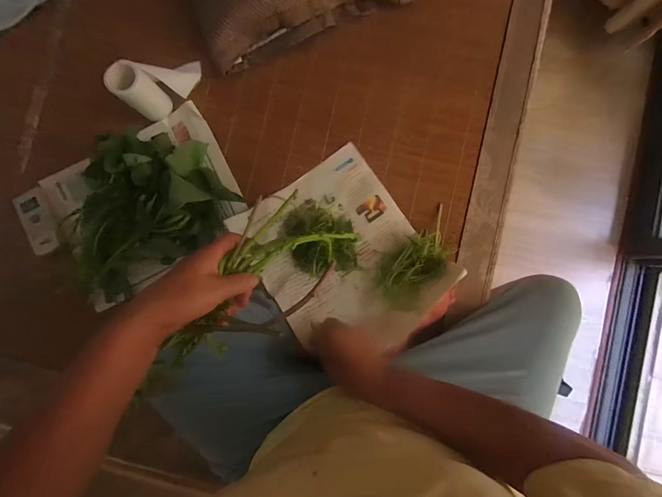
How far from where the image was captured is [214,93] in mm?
599

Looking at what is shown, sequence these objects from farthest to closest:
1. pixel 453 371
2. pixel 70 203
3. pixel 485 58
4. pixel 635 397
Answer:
pixel 635 397 → pixel 70 203 → pixel 485 58 → pixel 453 371

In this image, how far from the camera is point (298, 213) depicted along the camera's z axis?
55.4 cm

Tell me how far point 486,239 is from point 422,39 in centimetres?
38.2

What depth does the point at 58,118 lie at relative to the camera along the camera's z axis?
25.92 inches

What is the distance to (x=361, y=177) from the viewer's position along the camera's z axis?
22.22 inches

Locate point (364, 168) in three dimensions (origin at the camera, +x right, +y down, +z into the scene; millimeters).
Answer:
(62, -145, 566)

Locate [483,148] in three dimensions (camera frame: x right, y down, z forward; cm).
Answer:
(27.2, -17.8, 55.3)

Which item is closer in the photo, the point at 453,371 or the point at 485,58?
the point at 453,371

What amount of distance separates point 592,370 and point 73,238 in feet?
4.75

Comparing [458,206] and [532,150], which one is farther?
[532,150]

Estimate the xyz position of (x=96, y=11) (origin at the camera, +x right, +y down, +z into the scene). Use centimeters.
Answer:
(-54.1, -54.6, 71.4)

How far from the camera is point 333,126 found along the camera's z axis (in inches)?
22.99

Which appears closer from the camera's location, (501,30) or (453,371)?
(453,371)

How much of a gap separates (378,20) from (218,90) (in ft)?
1.08

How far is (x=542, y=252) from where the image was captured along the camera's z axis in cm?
104.8

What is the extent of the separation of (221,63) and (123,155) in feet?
0.84

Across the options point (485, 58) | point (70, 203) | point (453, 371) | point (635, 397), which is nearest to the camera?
point (453, 371)

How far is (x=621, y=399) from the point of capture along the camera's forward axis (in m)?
0.96

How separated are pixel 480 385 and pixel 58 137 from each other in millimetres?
940

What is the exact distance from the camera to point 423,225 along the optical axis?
548 mm

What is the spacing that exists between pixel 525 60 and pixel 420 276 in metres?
0.44

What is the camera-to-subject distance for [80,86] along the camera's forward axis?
2.250 ft
